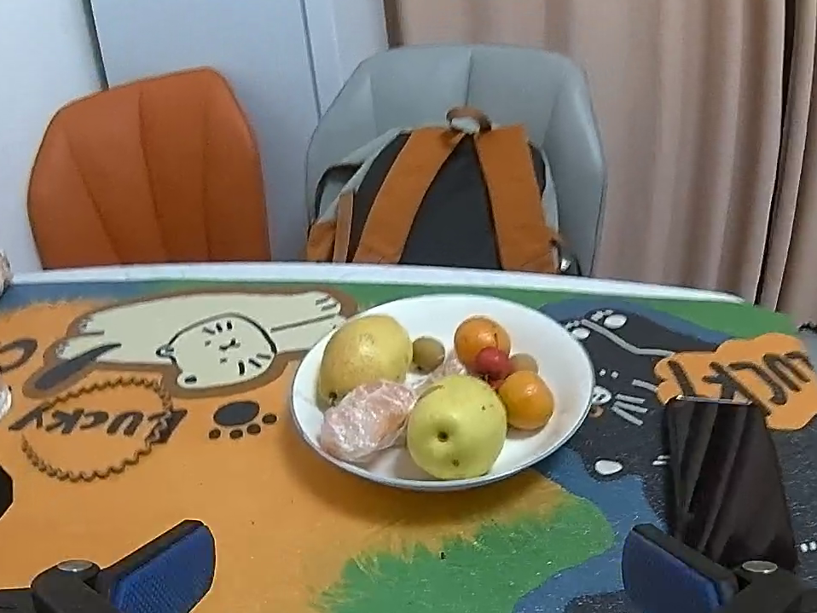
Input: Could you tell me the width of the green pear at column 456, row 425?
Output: Roughly 60 millimeters.
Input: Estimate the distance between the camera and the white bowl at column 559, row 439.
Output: Around 374 millimeters.
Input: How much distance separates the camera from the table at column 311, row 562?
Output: It's 368 millimeters away.
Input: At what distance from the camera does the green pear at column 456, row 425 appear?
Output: 361 millimeters or so.
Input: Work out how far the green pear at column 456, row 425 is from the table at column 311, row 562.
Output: Somewhere around 120 millimeters.
